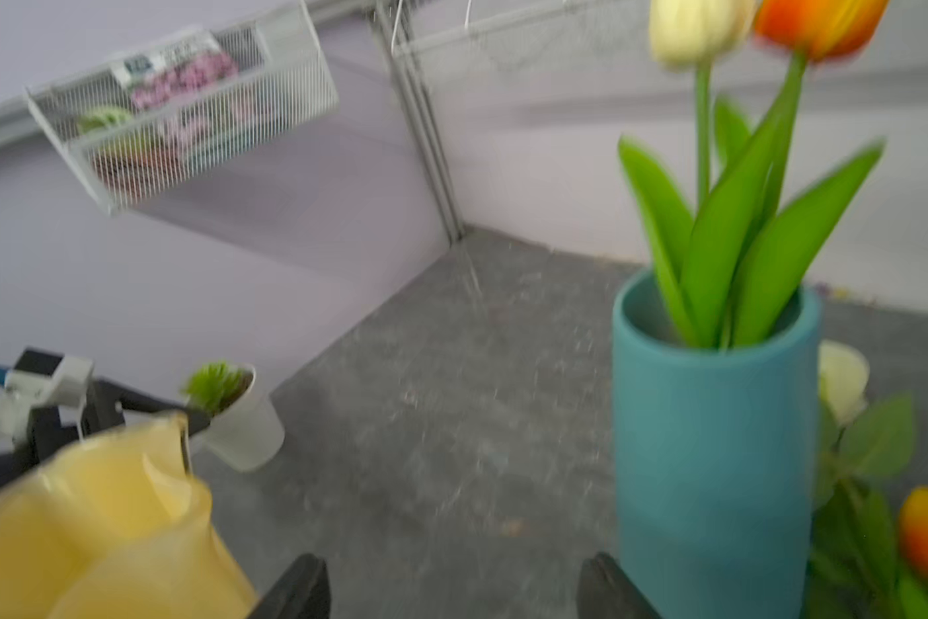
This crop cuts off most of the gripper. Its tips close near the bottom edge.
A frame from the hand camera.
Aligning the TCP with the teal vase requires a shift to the right.
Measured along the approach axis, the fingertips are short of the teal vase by 67 millimetres.
